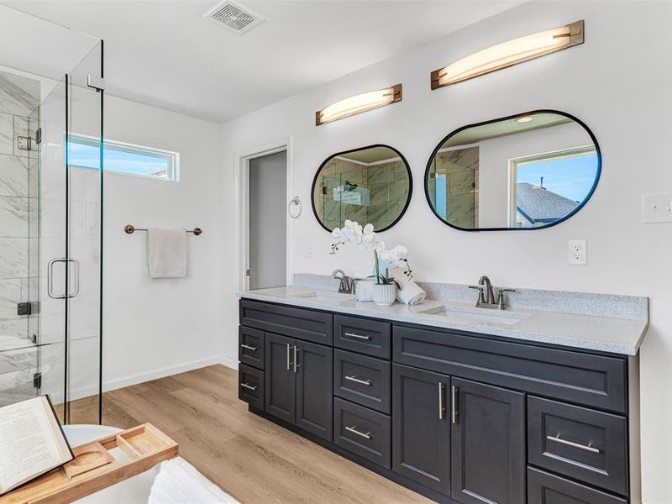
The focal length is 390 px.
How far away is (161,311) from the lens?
12.2 feet

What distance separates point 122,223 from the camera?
344 cm

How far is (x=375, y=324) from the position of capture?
6.73 feet

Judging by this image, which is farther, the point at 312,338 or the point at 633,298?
the point at 312,338

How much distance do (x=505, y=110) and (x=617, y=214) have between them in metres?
0.80

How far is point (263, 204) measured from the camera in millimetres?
4255

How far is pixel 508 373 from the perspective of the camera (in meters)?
1.57

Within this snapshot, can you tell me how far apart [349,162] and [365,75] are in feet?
2.07

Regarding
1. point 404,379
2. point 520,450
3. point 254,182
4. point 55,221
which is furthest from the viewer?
point 254,182

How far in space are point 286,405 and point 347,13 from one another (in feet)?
7.90

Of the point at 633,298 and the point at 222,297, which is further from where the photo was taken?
the point at 222,297

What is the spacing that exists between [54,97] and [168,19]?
83 cm

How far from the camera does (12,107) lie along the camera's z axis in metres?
2.37

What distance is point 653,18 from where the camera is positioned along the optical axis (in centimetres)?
168

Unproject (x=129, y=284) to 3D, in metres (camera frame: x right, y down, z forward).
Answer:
(-1.85, 0.29, 3.51)

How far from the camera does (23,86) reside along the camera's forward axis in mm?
2408

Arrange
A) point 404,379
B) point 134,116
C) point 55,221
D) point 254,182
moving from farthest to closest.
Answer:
point 254,182, point 134,116, point 55,221, point 404,379

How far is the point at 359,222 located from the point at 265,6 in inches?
58.4

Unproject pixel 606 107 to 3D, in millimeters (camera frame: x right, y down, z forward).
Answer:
(1284, -682, 1793)

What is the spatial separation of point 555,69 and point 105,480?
2476 mm

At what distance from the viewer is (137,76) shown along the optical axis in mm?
2976

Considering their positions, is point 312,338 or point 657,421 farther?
point 312,338

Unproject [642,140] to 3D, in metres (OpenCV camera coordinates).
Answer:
(1.38, -0.50, 1.70)
